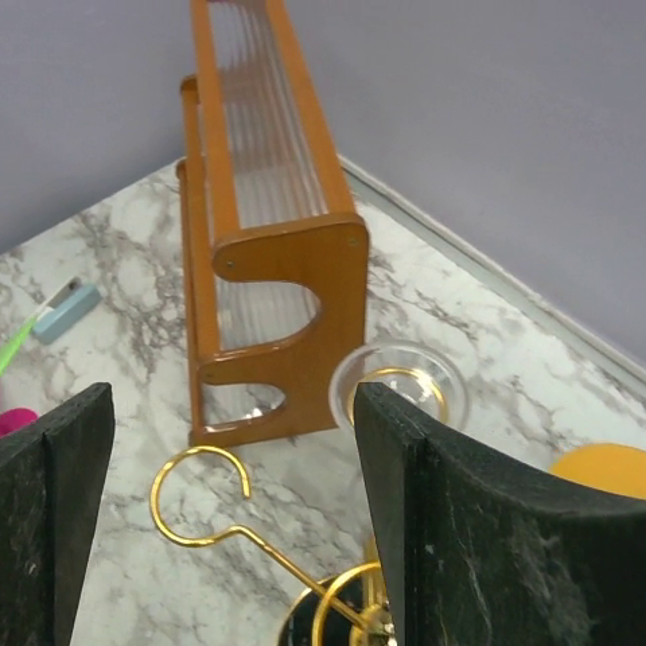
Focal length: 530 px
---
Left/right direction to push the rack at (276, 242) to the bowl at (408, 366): right.
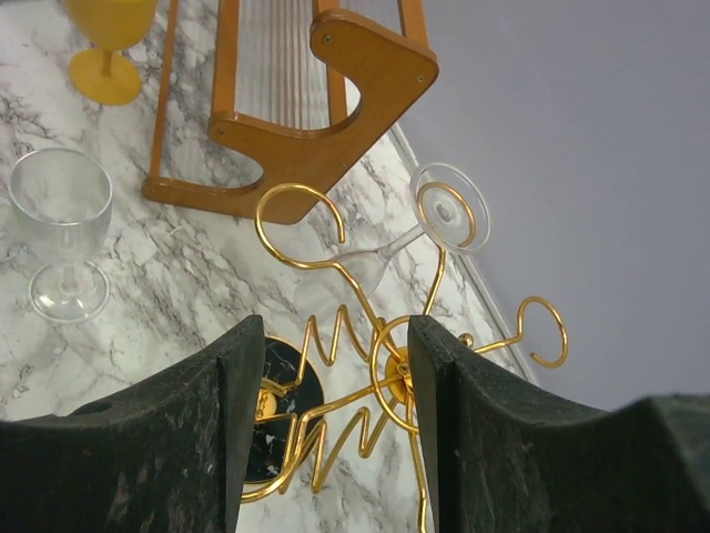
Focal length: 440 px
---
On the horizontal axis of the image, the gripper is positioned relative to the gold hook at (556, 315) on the left.
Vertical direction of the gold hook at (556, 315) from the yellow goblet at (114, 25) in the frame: down
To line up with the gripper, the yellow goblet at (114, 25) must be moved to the right in this image.
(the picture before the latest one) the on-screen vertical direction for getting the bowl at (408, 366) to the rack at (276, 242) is up
